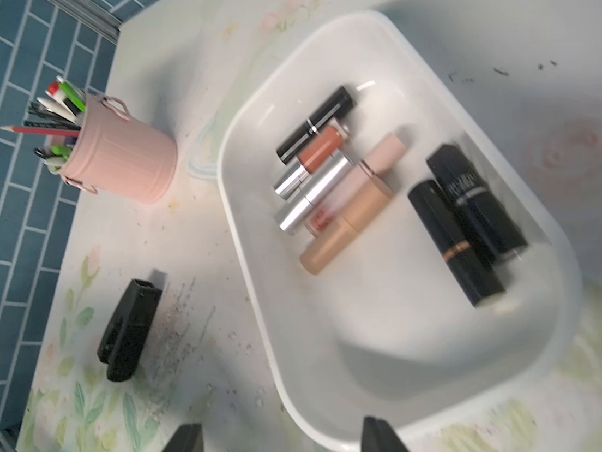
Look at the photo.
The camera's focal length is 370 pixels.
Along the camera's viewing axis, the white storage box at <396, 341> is 10.0 inches out.
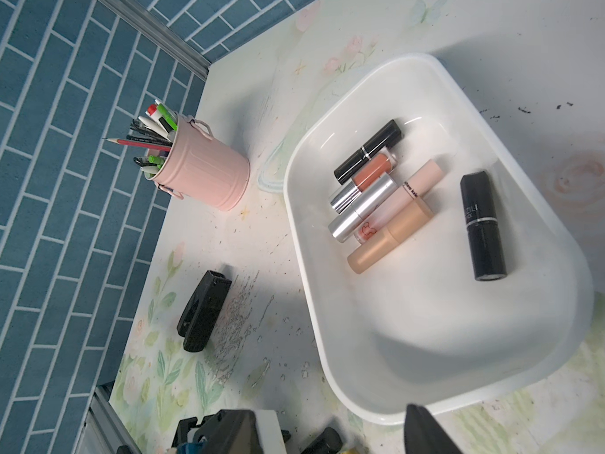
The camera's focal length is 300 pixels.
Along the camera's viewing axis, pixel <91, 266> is 25.3 inches out.
